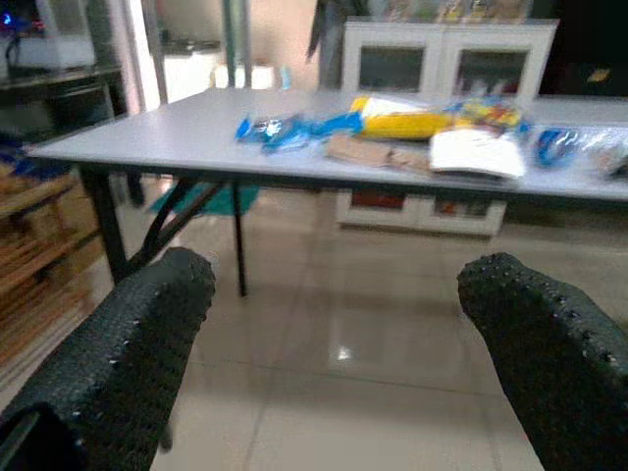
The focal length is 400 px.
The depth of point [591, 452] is 63mm.
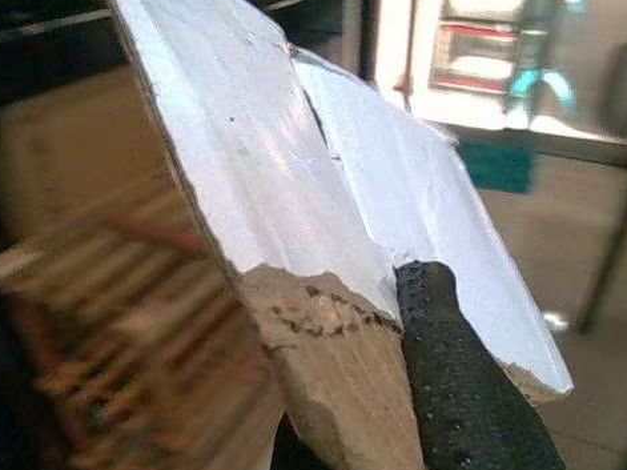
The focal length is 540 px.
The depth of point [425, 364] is 64mm.
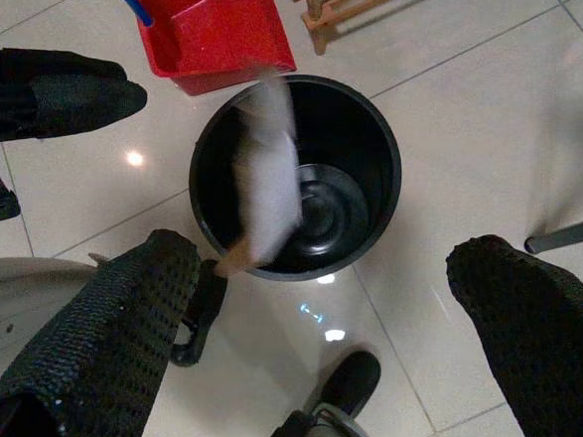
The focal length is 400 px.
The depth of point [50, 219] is 758mm.
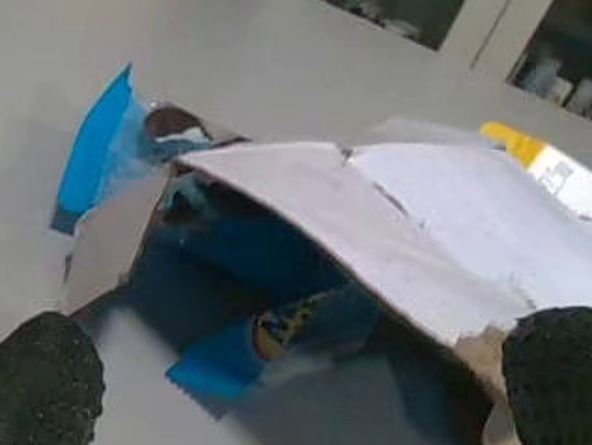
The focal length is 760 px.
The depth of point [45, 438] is 77mm.
